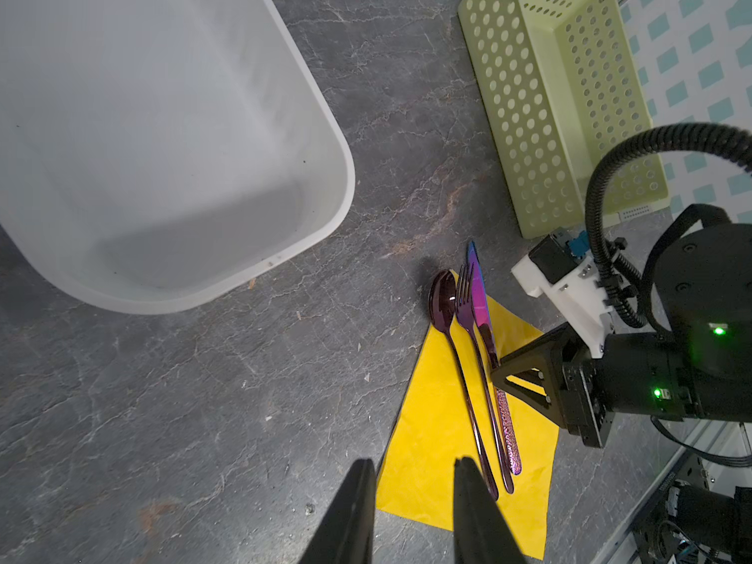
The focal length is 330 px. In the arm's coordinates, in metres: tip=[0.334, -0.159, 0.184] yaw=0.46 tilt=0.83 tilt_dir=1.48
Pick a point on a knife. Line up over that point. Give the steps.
Knife: pixel (478, 292)
Going straight down, the gripper lands at: (289, 410)
Error right in the image ≈ 0.171 m
Error up in the image ≈ 0.095 m
Image right, in the arm's axes = (cos(yaw), sin(yaw)) = (cos(0.46), sin(0.46)) = (0.896, 0.444)
Image up, in the arm's axes = (-sin(yaw), cos(yaw)) = (-0.444, 0.896)
Move = error right × image right + error up × image up = 0.171 × (0.896, 0.444) + 0.095 × (-0.444, 0.896) = (0.111, 0.161) m
New position = tip + move = (0.334, -0.159) + (0.111, 0.161) = (0.445, 0.002) m
Length of the move = √(0.111² + 0.161²) = 0.196 m
Lined up before moving (within 0.02 m)? 0.196 ≥ 0.02, so no
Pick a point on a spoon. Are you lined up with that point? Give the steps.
Spoon: pixel (442, 301)
Going straight down, the gripper lands at: (289, 410)
Error right in the image ≈ 0.121 m
Error up in the image ≈ 0.082 m
Image right, in the arm's axes = (cos(yaw), sin(yaw)) = (cos(0.46), sin(0.46)) = (0.896, 0.444)
Image up, in the arm's axes = (-sin(yaw), cos(yaw)) = (-0.444, 0.896)
Move = error right × image right + error up × image up = 0.121 × (0.896, 0.444) + 0.082 × (-0.444, 0.896) = (0.072, 0.127) m
New position = tip + move = (0.334, -0.159) + (0.072, 0.127) = (0.406, -0.032) m
Length of the move = √(0.072² + 0.127²) = 0.146 m
Lined up (within 0.02 m)? 0.146 ≥ 0.02, so no
